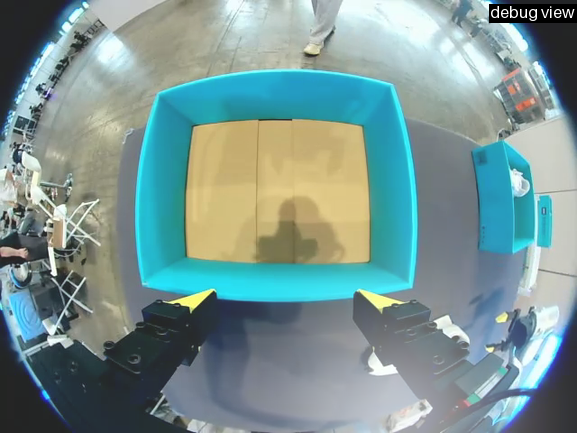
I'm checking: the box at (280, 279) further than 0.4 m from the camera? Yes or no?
no
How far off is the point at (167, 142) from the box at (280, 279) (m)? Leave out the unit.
0.288
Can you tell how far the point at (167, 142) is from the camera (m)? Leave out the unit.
0.256
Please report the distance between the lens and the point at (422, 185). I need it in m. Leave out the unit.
0.345
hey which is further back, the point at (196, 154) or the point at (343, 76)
point at (196, 154)
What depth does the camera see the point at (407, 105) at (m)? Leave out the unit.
1.099
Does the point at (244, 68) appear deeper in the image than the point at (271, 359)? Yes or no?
yes
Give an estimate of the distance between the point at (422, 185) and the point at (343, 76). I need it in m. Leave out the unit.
0.294
